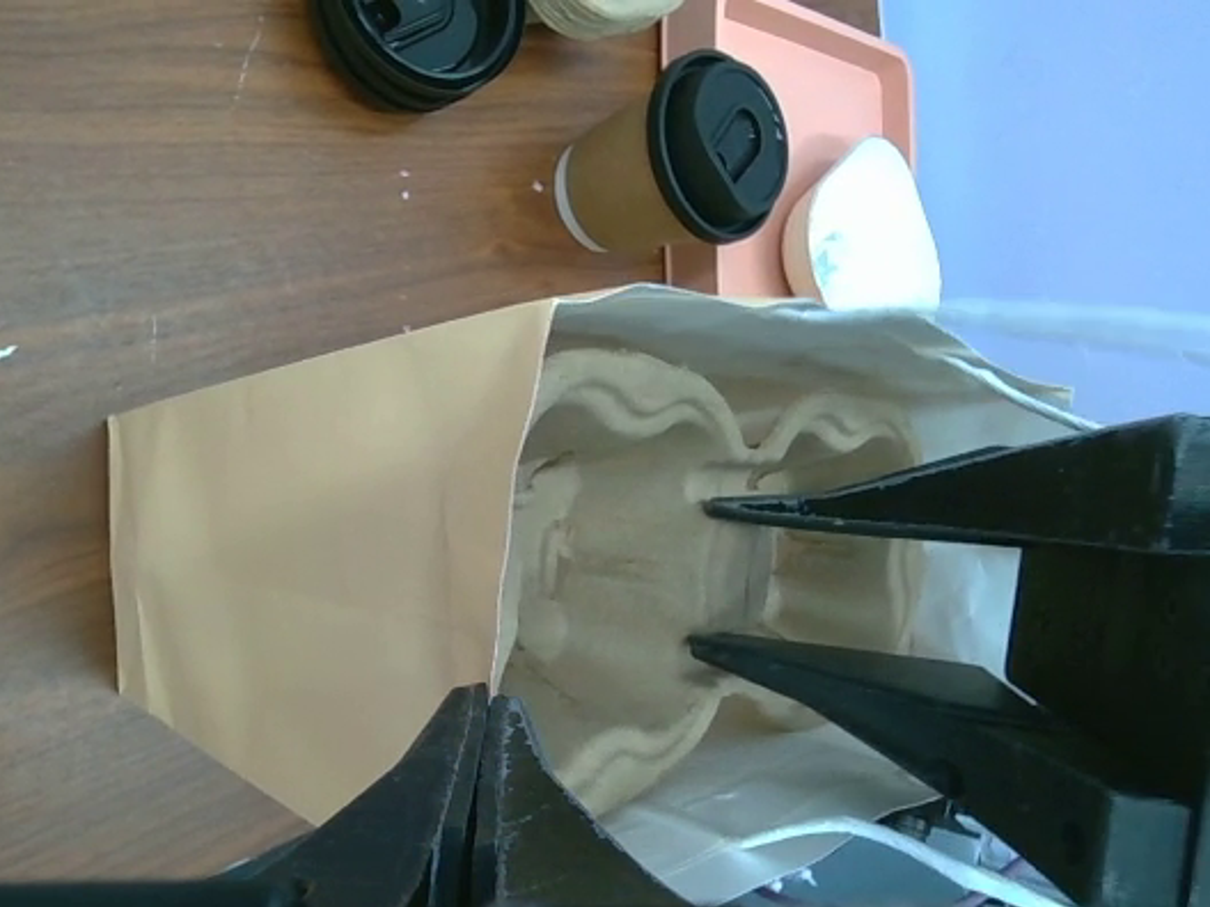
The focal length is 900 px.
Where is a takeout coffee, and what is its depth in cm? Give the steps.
Location: (688, 166)
Edge pixels: (589, 248), (774, 97)
Size in pixels = √((774 - 589)² + (248 - 97)²) = 239 px
Real size ≈ 11.7 cm
Depth = focal length × real size / size in pixels = 900 × 11.7 / 239 = 44.1 cm
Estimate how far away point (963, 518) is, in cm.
18.1
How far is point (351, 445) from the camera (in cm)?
18.4
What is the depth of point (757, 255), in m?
0.568
